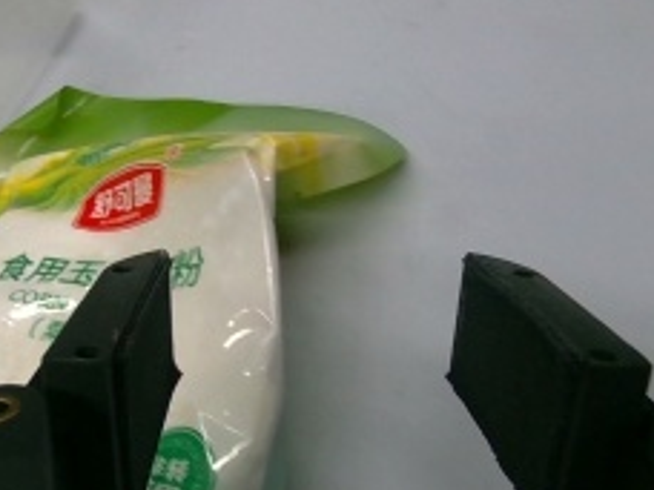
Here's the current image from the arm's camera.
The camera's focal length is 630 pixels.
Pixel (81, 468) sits 7 cm from the camera.
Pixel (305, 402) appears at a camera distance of 17 cm.
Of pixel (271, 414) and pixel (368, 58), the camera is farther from pixel (368, 58).
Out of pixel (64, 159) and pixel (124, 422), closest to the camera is pixel (124, 422).
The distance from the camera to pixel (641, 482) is 7 cm.
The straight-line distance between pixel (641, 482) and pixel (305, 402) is 10 cm.
